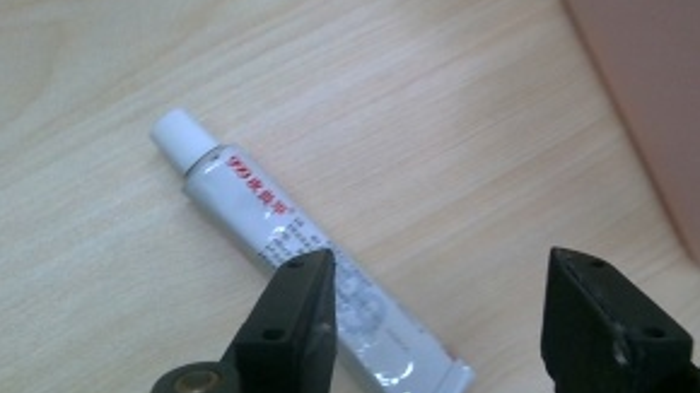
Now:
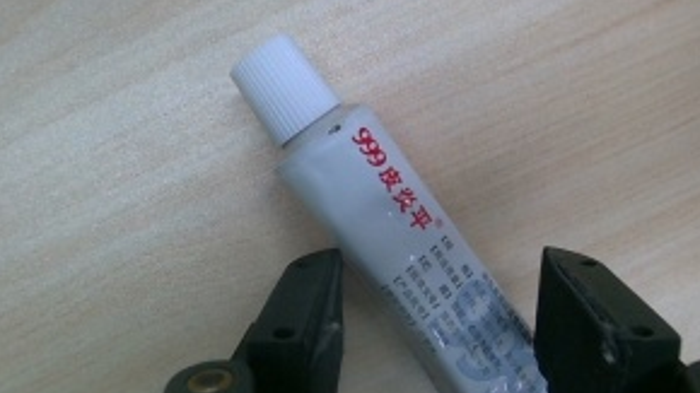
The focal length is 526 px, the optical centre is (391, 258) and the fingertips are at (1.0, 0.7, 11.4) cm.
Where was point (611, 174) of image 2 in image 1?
[424, 174]
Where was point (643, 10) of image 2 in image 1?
[429, 72]
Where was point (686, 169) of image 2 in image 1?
[475, 168]
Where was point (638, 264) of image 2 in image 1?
[452, 233]
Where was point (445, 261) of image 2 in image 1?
[298, 234]
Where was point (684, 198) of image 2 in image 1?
[477, 187]
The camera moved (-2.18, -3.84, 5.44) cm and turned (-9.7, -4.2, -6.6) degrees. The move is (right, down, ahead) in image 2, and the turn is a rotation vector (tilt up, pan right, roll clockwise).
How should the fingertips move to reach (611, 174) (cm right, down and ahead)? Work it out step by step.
Match in image 1: (424, 174)
Lens distortion: small
Corrected for the turn = (424, 174) rotated by (9.7, 4.2, 6.6) degrees = (480, 85)
Disparity in x = 480 - 611 = -131 px
Pixels from centre = 480 - 391 = 89 px
Depth = (focal length * move right - pixels from centre * move ahead) / disparity = (526 * (-2.18) - 89 * 5.44) / (-131) = (-1146.68 - 484.16) / (-131) = -1630.84 / (-131) = 12.4 cm
Right of the camera = (x - centre x) * depth / focal length = (611 - 391) * 12.4 / 526 = 5.2 cm
Down from the camera = (y - centre y) * depth / focal length = (174 - 258) * 12.4 / 526 = -2.0 cm
Offset = (right, down, depth) - fingertips = (5.2, -2.0, 12.4) - (1.0, 0.7, 11.4) = (4.2, -2.7, 1.0) cm
Between the fingers? no
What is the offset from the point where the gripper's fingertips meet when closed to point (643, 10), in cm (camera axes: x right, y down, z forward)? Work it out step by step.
Match in image 1: (429, 72)
Lens distortion: small
Corrected for the turn = (429, 72) rotated by (9.7, 4.2, 6.6) degrees = (501, -29)
Disparity in x = 501 - 643 = -142 px
Pixels from centre = 501 - 391 = 110 px
Depth = (focal length * move right - pixels from centre * move ahead) / disparity = (526 * (-2.18) - 110 * 5.44) / (-142) = (-1146.68 - 598.4) / (-142) = -1745.08 / (-142) = 12.3 cm
Right of the camera = (x - centre x) * depth / focal length = (643 - 391) * 12.3 / 526 = 5.9 cm
Down from the camera = (y - centre y) * depth / focal length = (10 - 258) * 12.3 / 526 = -5.8 cm
Offset = (right, down, depth) - fingertips = (5.9, -5.8, 12.3) - (1.0, 0.7, 11.4) = (4.9, -6.5, 0.9) cm
Between the fingers? no
